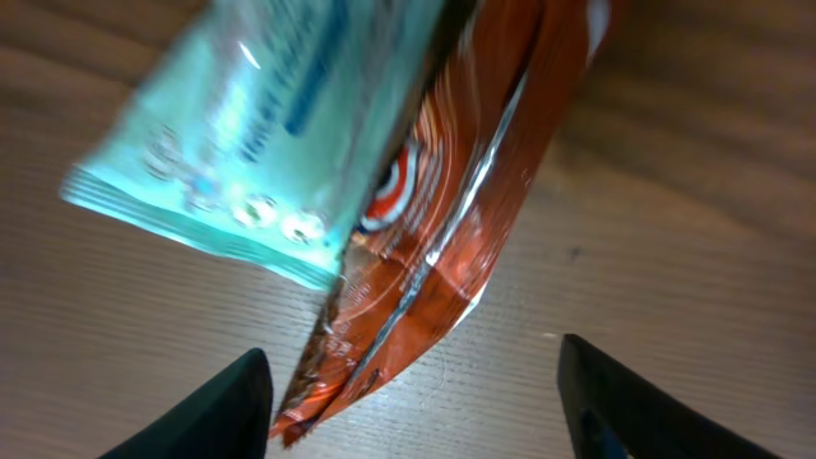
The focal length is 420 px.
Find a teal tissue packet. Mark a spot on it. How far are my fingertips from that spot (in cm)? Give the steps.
Where the fingertips would meet: pixel (403, 379), depth ≈ 9.5 cm
Teal tissue packet: pixel (233, 165), depth ≈ 11.0 cm
Forward = object depth - fingertip depth = 11.0 - 9.5 = 1.5 cm
Right of the fingertips ≈ -4.5 cm
Down from the fingertips ≈ -5.1 cm
Distance = sqrt(forward^2 + right^2 + down^2) = sqrt(1.5^2 + (-4.5)^2 + (-5.1)^2) = 7.0 cm
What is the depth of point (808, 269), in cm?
14.5
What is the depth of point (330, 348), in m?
0.128
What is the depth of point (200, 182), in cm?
11.3
